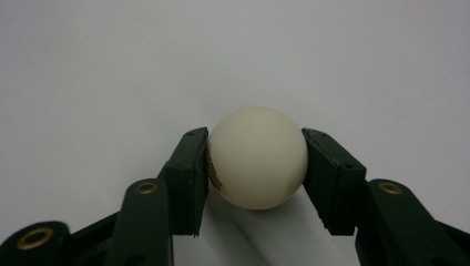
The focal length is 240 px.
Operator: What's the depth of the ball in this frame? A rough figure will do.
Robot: 72 mm
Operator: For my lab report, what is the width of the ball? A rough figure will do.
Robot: 33 mm
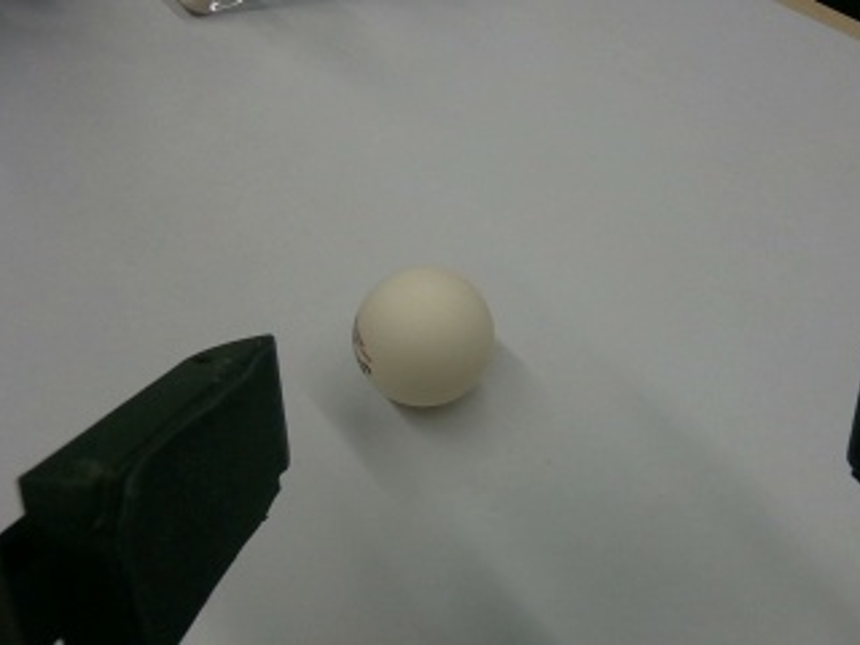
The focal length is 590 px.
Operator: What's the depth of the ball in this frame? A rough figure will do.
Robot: 152 mm
